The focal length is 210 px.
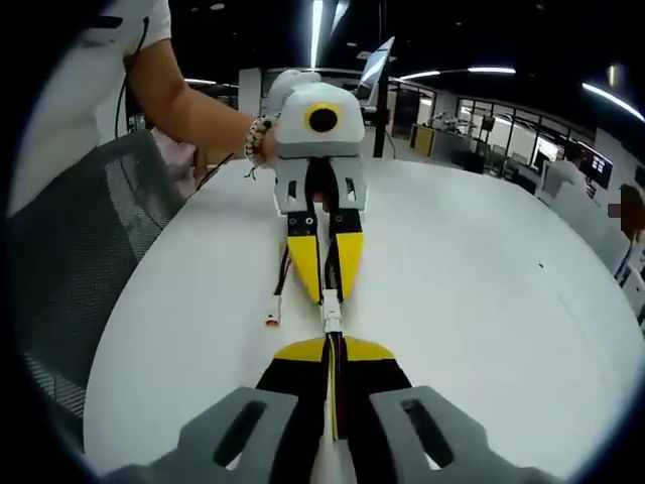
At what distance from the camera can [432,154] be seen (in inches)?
159.19

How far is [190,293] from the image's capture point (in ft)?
0.545

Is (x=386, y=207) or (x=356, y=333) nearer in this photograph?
(x=356, y=333)

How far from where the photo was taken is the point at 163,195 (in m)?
0.269

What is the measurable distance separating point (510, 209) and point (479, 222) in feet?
0.730

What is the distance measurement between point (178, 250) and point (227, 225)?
7.5cm

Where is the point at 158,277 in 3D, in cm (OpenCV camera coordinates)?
(-18.8, 3.4, 17.6)

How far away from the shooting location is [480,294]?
181mm

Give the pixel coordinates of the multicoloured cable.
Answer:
[334, 389]

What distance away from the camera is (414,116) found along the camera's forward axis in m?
4.919

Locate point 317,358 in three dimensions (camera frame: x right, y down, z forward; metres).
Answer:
(-0.006, 0.051, 0.088)

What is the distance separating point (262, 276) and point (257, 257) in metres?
0.030

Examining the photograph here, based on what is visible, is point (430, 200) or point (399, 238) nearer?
point (399, 238)

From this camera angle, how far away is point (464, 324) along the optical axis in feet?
0.505

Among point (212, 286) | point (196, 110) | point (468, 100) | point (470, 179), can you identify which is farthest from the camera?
point (468, 100)

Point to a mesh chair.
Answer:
(70, 261)

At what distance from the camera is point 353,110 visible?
14.6 cm

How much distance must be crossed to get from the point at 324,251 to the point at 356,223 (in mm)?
71

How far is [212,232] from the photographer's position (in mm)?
247
